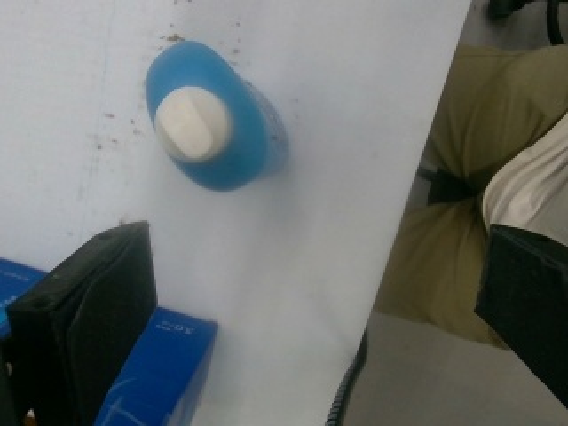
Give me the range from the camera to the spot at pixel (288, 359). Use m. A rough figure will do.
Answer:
Depth: 0.39 meters.
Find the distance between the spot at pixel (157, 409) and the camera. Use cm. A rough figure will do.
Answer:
The camera is 26 centimeters from the spot at pixel (157, 409).
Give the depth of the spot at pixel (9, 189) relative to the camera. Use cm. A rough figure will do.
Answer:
The camera is 38 centimeters from the spot at pixel (9, 189).
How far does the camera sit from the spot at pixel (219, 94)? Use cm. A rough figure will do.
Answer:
About 18 centimeters from the camera.
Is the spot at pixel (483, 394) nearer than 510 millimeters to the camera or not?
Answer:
No.
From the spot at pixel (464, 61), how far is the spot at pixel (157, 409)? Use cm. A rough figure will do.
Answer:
roughly 49 centimeters
